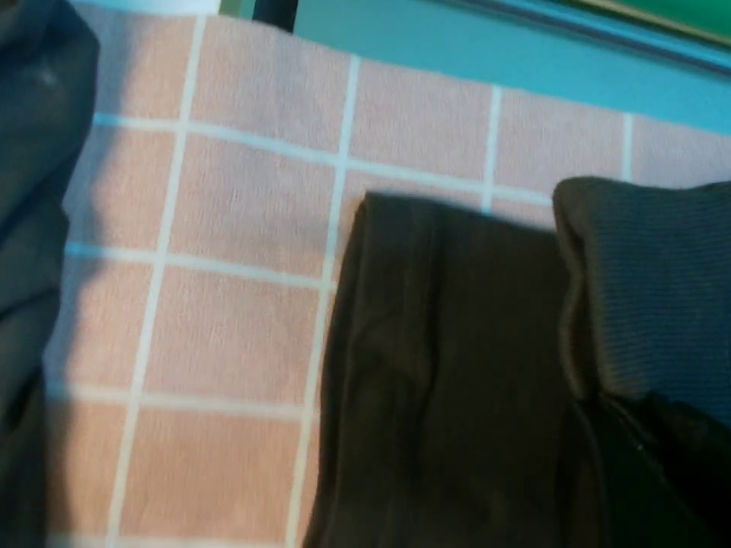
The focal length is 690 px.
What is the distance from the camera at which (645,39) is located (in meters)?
0.222

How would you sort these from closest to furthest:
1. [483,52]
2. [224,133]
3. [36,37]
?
[36,37] → [224,133] → [483,52]

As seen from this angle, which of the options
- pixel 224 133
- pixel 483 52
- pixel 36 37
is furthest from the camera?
pixel 483 52

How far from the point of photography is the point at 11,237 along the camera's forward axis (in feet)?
0.532

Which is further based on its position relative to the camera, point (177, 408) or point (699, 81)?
point (699, 81)

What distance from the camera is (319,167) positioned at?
0.647ft

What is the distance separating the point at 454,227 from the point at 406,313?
31 mm

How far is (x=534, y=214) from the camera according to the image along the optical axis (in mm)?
212

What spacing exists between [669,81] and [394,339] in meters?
0.127

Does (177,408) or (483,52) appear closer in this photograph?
(177,408)

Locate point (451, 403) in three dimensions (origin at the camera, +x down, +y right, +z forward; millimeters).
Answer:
(37, 24, 195)

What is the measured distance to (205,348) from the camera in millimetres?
182

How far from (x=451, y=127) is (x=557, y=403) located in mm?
89

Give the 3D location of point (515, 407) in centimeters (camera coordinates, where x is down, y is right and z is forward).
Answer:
(3.9, 4.4, 20.0)

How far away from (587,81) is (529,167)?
3.6 cm

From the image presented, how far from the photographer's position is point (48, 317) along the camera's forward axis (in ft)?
0.554

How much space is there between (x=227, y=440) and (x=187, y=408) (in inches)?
0.53

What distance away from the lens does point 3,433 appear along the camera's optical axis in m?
0.161

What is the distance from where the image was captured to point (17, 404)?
164mm

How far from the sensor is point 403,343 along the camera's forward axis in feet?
0.632

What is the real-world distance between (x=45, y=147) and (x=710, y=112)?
20.3 cm

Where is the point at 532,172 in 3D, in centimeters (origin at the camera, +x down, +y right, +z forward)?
(-3.1, 5.2, 21.4)

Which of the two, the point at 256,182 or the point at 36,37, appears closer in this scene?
the point at 36,37
